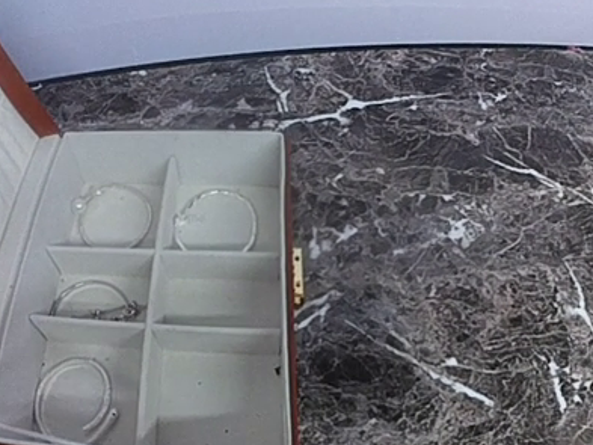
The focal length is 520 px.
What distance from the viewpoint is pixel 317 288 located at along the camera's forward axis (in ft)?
1.192

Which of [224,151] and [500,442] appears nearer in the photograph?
[500,442]

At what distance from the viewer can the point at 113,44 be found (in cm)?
49.8

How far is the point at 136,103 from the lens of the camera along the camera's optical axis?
0.467 m

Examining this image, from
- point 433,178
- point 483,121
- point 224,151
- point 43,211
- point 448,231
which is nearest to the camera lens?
point 43,211

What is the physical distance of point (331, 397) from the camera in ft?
1.038

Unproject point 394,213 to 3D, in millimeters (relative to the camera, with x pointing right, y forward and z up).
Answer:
(78, 406, 7)

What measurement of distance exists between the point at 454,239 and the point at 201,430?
23.6 centimetres

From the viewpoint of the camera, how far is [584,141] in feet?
1.562

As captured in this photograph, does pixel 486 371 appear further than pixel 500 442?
Yes

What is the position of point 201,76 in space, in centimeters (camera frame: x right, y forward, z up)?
(-9.5, 49.4, 14.4)

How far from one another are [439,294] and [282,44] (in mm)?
330

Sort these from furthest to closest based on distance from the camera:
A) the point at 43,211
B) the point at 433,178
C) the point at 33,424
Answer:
1. the point at 433,178
2. the point at 43,211
3. the point at 33,424

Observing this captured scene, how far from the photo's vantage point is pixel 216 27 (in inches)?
20.13

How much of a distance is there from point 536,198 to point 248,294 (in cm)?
26.5

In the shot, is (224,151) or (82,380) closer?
(82,380)

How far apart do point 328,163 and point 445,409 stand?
0.221 meters

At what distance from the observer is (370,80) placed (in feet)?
1.654

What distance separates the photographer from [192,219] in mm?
384

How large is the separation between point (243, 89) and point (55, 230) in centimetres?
22.9

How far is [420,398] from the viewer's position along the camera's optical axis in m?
0.317

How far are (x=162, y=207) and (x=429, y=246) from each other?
200 mm

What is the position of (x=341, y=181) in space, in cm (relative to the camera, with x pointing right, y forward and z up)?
(3.7, 42.2, 3.3)
